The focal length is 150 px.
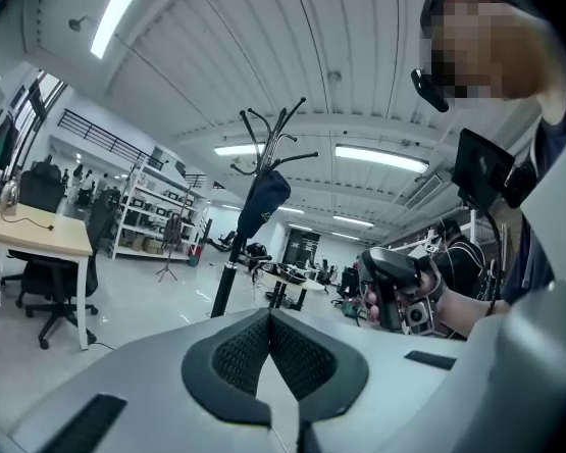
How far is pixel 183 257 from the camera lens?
317.9 centimetres

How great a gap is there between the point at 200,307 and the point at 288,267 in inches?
51.07

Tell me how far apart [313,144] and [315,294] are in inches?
152.79

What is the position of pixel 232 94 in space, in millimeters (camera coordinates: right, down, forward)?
(-627, -1763, 1621)

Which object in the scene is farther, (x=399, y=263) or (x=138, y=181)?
(x=138, y=181)

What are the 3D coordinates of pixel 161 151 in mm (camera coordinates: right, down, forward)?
(-6233, -4052, 6236)

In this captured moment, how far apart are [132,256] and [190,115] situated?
2.89 meters

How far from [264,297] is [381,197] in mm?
3253

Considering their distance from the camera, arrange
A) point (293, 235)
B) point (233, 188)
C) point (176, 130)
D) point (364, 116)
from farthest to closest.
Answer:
1. point (293, 235)
2. point (233, 188)
3. point (176, 130)
4. point (364, 116)

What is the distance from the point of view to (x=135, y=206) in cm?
209.5

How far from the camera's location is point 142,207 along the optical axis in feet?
7.37

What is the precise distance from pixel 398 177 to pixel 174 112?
4.04m

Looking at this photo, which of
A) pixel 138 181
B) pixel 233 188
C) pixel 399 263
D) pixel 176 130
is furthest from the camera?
pixel 233 188

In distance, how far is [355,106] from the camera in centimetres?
146.5

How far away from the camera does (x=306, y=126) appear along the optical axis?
1769mm

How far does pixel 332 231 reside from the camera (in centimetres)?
484.5

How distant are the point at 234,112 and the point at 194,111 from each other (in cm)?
73.2

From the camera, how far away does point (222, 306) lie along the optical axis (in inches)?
19.90

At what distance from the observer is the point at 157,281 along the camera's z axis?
1859 mm

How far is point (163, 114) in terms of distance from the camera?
2.00m

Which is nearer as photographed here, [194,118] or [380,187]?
[194,118]

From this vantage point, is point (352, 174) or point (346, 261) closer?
point (352, 174)

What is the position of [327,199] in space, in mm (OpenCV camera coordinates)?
(1216, -733, 4113)
